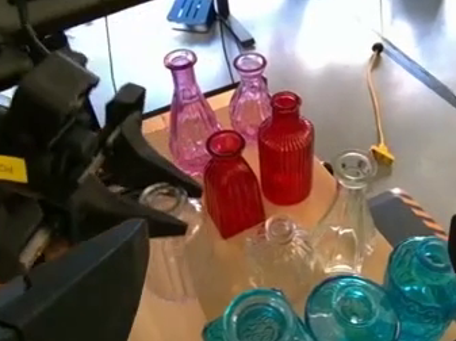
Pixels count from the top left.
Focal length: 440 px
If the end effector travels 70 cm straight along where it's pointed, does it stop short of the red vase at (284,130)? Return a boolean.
False

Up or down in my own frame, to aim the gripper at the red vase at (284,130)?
Down

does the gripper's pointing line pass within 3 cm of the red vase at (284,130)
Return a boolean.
False

